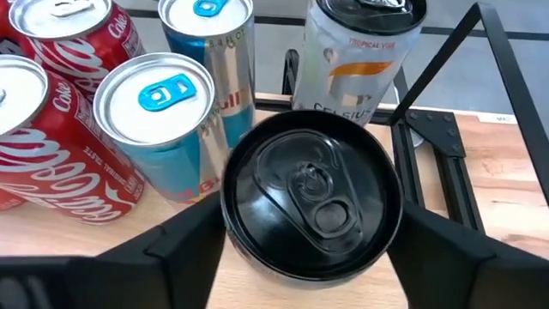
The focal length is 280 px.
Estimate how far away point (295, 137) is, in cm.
9.5
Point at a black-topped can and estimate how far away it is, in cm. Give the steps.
Location: (313, 197)
Endpoints: (229, 159), (396, 233)
Size in pixels = √((396 - 229)² + (233 - 159)²) = 183 px
Real size ≈ 5.6 cm
Depth = focal length × real size / size in pixels = 280 × 5.6 / 183 = 8.6 cm
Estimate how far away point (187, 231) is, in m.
0.072
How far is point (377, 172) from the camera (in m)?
0.093
